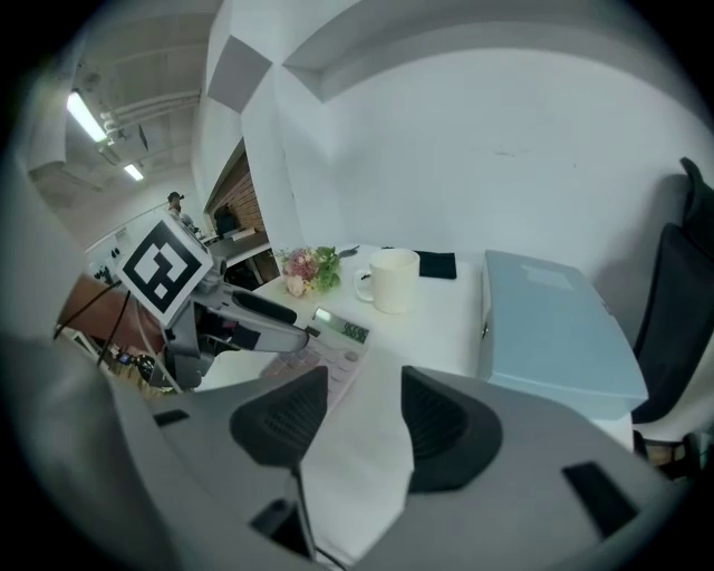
Query: Where along the depth axis is point column 384, row 136, counting from the camera? Measure in centimetres.
Result: The z-distance from the camera to point column 384, row 136 is 41.8 cm.
Query: Please estimate how far point column 393, row 380 lies from point column 484, row 160. Measure in centimetres.
Result: Point column 393, row 380 and point column 484, row 160 sit about 51.0 cm from each other.
Query: From where this photo was taken, how far away is point column 484, row 160? Measure in centimetres.
Result: The camera depth at point column 484, row 160 is 30.4 cm.
